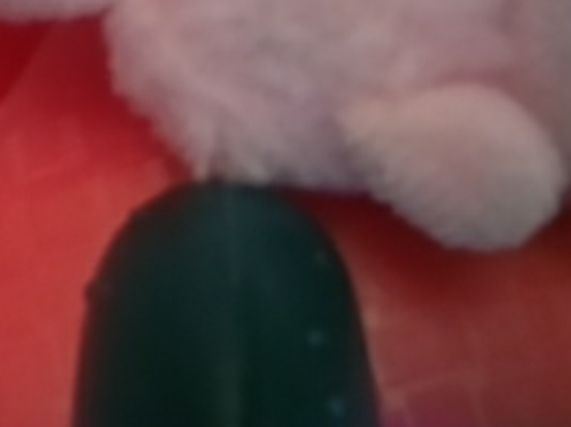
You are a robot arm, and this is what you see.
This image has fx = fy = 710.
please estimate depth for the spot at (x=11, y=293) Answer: 7.3cm.
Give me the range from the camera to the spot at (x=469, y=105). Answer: 5.3cm.
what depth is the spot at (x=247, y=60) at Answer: 5.4cm.
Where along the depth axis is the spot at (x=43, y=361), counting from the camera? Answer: 7.1cm.
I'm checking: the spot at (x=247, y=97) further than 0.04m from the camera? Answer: Yes.
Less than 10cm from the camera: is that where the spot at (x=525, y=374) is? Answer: Yes.
